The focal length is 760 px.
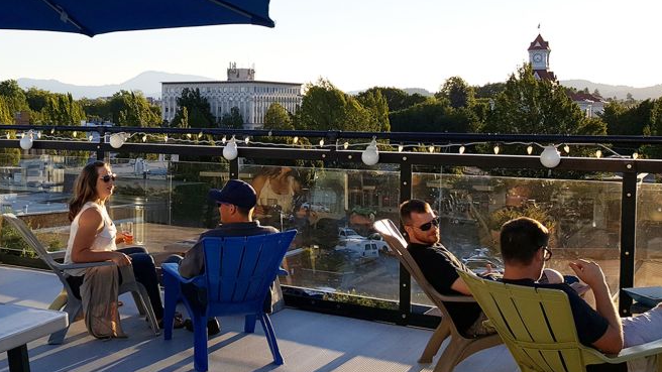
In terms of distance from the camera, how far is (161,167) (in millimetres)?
6147

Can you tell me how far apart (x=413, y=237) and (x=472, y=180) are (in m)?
1.01

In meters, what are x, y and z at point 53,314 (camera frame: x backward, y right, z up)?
(-2.61, -0.96, -0.45)

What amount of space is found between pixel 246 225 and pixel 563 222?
6.27ft

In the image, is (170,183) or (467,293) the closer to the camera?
(467,293)

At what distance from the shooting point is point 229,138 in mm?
6085

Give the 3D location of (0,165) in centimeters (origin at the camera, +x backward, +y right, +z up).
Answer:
(-676, -297, 18)

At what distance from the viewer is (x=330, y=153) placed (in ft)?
17.3

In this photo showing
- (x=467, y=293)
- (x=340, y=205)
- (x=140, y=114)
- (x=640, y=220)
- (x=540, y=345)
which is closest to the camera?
(x=540, y=345)

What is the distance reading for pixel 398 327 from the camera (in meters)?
4.99

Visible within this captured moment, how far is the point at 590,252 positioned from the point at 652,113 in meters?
41.6

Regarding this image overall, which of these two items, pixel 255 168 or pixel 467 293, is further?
pixel 255 168

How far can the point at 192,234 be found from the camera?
5974mm

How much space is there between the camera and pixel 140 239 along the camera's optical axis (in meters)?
6.20

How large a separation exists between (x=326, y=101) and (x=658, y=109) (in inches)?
899

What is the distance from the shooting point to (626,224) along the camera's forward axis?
4.46m

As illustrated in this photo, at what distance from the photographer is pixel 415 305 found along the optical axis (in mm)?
5001

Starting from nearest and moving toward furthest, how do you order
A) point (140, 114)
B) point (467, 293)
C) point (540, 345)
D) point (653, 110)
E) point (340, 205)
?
point (540, 345) → point (467, 293) → point (340, 205) → point (653, 110) → point (140, 114)

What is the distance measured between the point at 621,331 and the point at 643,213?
5.91 feet

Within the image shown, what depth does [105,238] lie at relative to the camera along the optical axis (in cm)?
473

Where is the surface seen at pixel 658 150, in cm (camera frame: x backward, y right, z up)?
(-3189, 1355, 146)

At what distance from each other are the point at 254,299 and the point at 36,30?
1.83m

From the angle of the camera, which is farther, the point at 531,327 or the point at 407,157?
the point at 407,157
